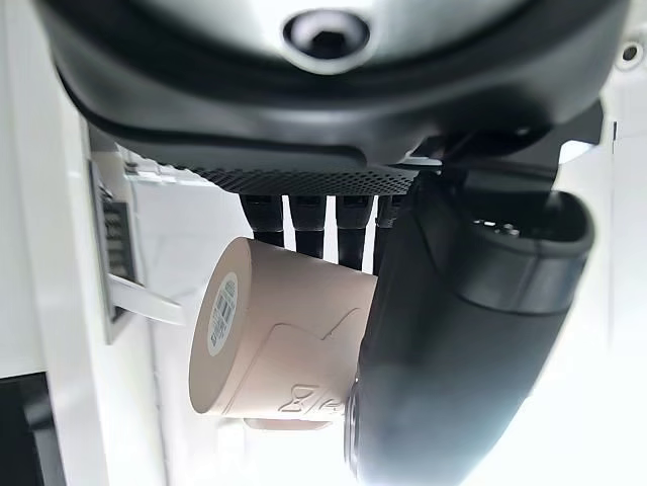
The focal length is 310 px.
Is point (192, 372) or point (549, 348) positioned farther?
point (192, 372)

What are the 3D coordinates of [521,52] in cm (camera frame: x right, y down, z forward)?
(2.4, -2.6, 4.0)

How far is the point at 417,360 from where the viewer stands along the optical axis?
0.231 ft

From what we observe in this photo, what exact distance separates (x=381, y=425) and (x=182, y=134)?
82 mm

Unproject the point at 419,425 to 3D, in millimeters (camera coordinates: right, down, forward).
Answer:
(20, 42, 76)

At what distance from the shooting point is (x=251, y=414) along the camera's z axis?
10.2 centimetres

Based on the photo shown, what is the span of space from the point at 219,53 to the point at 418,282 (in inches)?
2.10

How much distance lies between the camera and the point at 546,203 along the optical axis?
2.29 inches

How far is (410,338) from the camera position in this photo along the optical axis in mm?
68

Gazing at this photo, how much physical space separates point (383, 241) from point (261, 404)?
0.287 feet

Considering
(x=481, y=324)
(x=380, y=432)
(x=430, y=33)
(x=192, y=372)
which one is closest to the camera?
(x=430, y=33)

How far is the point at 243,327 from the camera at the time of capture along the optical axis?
9.6cm

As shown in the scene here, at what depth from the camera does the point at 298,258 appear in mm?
121

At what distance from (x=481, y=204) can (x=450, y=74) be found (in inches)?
0.90

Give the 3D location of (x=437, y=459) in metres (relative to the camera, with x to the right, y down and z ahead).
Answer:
(0.025, 0.053, 0.080)

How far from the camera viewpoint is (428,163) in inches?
3.13

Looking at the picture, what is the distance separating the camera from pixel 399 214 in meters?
0.071

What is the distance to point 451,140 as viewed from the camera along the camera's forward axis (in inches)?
2.17

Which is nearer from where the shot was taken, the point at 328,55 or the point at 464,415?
the point at 328,55

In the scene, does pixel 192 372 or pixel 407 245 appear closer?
pixel 407 245

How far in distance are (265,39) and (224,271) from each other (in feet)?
0.304

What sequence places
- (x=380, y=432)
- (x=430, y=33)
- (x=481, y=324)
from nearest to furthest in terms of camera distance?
(x=430, y=33), (x=481, y=324), (x=380, y=432)
